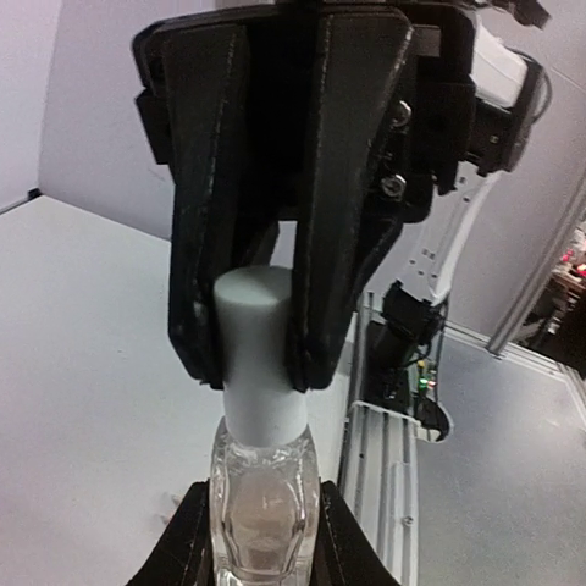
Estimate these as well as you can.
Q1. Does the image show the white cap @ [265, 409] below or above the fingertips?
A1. Above.

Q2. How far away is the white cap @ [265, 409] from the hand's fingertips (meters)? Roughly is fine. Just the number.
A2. 0.03

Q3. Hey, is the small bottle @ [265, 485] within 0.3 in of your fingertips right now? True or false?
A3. False.

